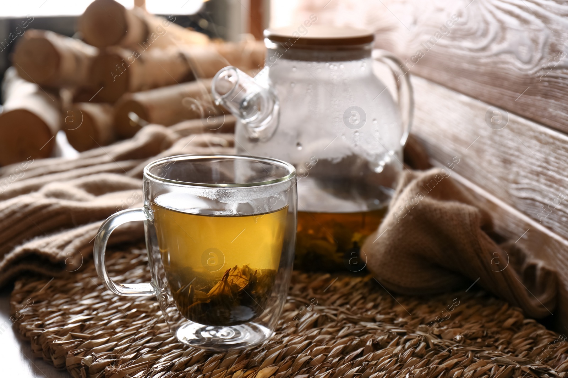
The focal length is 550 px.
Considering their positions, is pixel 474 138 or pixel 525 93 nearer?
pixel 525 93

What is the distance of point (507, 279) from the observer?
58 cm

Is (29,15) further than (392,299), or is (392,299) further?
(29,15)

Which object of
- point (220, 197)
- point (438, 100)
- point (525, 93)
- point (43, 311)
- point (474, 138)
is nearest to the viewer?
point (220, 197)

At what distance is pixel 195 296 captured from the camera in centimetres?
46

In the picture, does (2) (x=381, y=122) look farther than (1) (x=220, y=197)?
Yes

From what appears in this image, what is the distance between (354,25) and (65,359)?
1022mm

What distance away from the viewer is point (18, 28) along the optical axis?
167 cm

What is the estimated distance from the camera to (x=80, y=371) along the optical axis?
1.51 ft

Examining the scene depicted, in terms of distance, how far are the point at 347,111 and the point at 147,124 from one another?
643 millimetres

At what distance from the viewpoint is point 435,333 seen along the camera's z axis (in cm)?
52

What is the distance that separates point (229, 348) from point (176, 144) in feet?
1.69

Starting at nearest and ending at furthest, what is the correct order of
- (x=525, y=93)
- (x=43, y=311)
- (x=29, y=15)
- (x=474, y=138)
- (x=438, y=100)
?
(x=43, y=311)
(x=525, y=93)
(x=474, y=138)
(x=438, y=100)
(x=29, y=15)

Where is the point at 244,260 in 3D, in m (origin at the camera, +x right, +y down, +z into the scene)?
(-0.03, 0.06, 0.45)

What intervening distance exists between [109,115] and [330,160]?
765 mm

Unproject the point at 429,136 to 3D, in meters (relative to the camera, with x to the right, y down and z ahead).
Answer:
(0.25, -0.09, 0.94)

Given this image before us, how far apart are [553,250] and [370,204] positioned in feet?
0.67

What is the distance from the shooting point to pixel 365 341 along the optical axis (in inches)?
19.7

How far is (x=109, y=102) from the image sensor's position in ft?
4.36

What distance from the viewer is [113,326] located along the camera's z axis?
0.53 meters

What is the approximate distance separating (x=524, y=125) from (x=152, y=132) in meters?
0.64

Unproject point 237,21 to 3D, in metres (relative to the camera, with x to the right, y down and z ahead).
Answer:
(-0.16, -0.59, 1.94)

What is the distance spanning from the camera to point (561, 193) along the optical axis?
572mm
